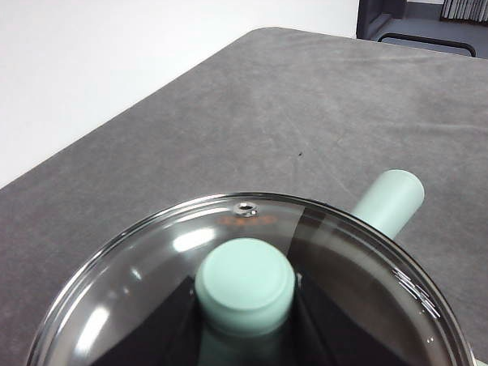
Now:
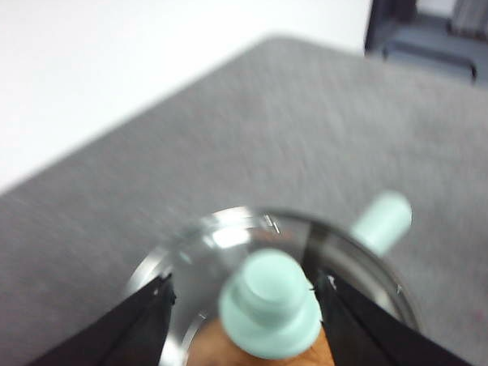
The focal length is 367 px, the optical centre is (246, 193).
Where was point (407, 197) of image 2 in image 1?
[416, 175]
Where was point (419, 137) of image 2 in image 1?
[423, 114]
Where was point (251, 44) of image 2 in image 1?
[236, 39]
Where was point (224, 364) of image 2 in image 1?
out of view
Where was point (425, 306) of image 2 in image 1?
[450, 299]
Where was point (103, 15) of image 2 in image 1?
[67, 12]
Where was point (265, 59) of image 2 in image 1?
[251, 52]
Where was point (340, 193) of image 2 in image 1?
[342, 180]
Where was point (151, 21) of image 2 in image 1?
[122, 17]
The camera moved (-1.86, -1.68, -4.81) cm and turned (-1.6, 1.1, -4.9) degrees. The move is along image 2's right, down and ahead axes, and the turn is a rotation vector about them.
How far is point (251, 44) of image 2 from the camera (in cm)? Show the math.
Match in image 1: (236, 39)
Lens distortion: small
Corrected for the turn = (236, 39) rotated by (1.6, -1.1, 4.9) degrees = (243, 26)
Disparity in y = 26 - 44 = -18 px
Pixels from centre = 26 - 193 = -167 px
Depth = (focal length × move down - pixels from centre × move ahead) / disparity = (367 × (-1.68) - (-167) × (-4.81)) / (-18) = (-616.56 - 803.27) / (-18) = -1419.83 / (-18) = 78.9 cm
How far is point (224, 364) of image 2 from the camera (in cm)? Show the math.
Match in image 1: out of view, so can't triangulate
Estimated depth ≈ 18.8 cm
